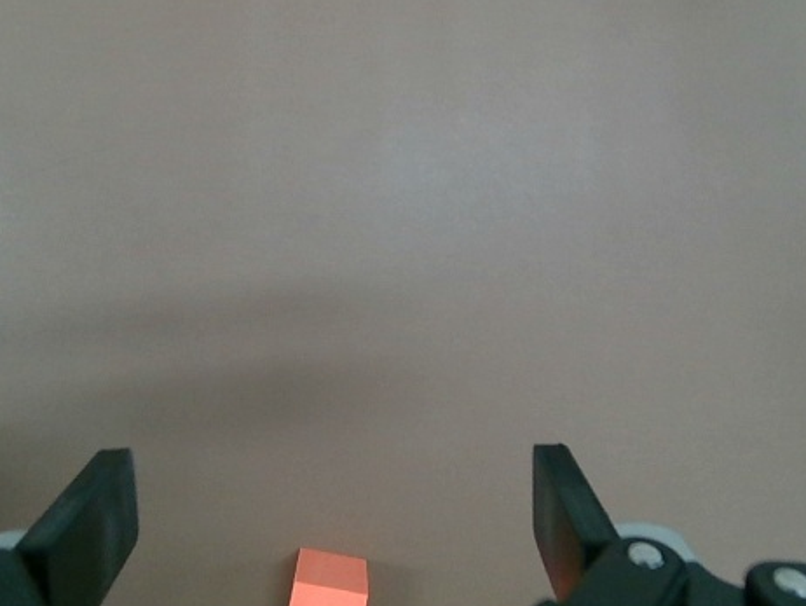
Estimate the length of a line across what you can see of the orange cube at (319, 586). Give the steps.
Actual size ≈ 6.3 cm
Edges: (292, 586), (367, 586)
Size in pixels = 367 − 292 = 75 px
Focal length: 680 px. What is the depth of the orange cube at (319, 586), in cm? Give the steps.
Distance = focal length × actual size / size in pixels = 680 × 6.3 / 75 = 57.1 cm
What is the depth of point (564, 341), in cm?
61.7
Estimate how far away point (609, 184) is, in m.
0.619
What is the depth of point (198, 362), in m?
0.611
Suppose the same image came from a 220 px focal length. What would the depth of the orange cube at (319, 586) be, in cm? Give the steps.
Distance = focal length × actual size / size in pixels = 220 × 6.3 / 75 = 18.5 cm
